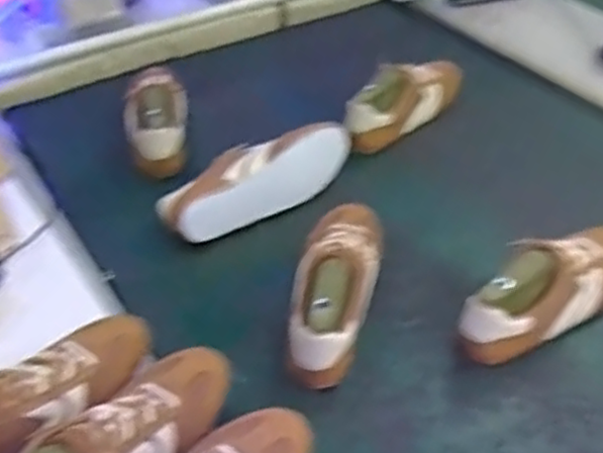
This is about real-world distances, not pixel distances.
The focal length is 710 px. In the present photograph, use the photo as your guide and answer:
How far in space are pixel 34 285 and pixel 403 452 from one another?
489 millimetres

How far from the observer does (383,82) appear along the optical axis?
1.117 metres

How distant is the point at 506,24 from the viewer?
133.9 centimetres

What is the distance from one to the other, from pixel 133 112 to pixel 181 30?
27.6 cm

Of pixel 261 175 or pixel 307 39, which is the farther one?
pixel 307 39

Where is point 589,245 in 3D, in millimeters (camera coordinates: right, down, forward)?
(357, 23, 863)

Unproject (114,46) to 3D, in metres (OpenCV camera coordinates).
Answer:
(-0.339, -0.327, 1.295)

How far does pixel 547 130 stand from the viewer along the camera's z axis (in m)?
1.179

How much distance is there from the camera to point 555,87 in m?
1.256

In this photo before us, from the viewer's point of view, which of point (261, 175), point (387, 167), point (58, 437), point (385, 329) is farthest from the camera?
point (387, 167)

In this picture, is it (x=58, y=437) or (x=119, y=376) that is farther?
(x=119, y=376)

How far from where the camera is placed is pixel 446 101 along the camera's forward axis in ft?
3.966

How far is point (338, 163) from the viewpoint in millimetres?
1056

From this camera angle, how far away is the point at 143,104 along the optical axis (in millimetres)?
1102

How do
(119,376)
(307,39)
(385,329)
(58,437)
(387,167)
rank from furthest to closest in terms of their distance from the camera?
1. (307,39)
2. (387,167)
3. (385,329)
4. (119,376)
5. (58,437)

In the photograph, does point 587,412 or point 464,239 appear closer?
point 587,412

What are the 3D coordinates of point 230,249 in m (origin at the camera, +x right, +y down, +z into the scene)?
(-0.097, 0.031, 0.980)

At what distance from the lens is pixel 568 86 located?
1241 millimetres

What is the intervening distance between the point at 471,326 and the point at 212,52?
81.9cm

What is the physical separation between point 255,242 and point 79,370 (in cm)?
35.6

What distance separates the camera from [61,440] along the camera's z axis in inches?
23.13

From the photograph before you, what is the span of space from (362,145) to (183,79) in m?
0.372

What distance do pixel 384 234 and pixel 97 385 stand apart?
446 millimetres
